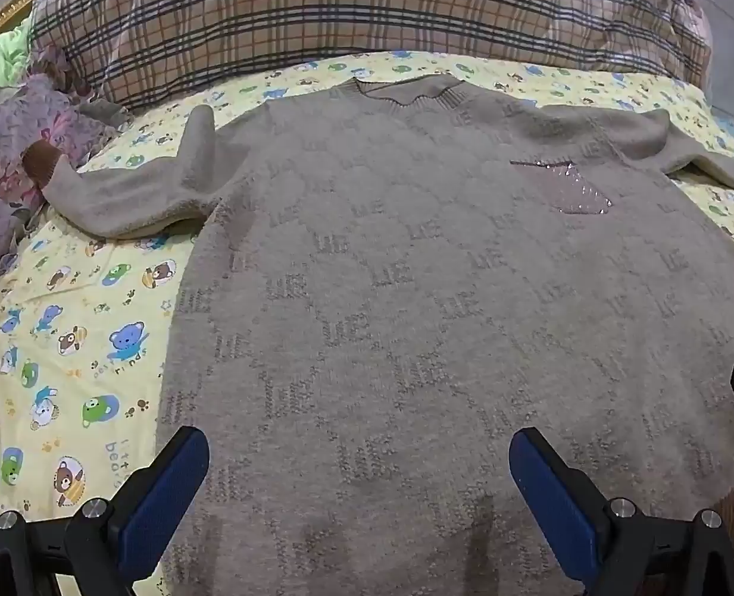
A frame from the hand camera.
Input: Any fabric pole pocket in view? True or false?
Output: false
Input: What distance is the spot at pixel (x=428, y=457) from the camera at? In cm, please. Round it. Just the number.
Output: 16
Input: Does the sparkly chest pocket fall at a range of less than 40 centimeters from the camera? True or false?
Output: true
Input: Find the distance between the spot at pixel (x=243, y=542) and the camera. In cm, please. Round it. Just the number.
Output: 13
